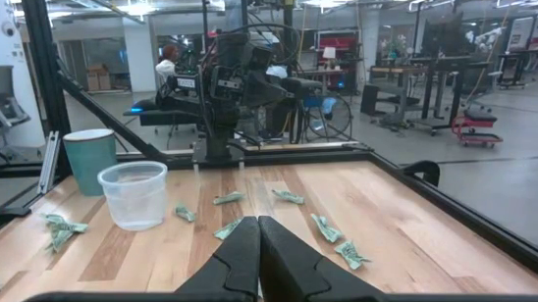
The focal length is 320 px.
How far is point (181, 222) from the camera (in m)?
0.515
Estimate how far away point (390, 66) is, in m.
3.870
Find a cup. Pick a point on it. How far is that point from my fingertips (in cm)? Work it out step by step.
Where the fingertips would meet: at (258, 228), depth ≈ 10.9 cm
Cup: at (89, 143), depth ≈ 59.5 cm
Ahead = object depth - fingertip depth = 59.5 - 10.9 = 48.6 cm
Right of the fingertips ≈ -26.9 cm
Down from the fingertips ≈ -7.6 cm
Total distance = √(ahead² + right² + down²) = √(48.6² + (-26.9)² + (-7.6)²) = 56.1 cm
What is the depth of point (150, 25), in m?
3.978
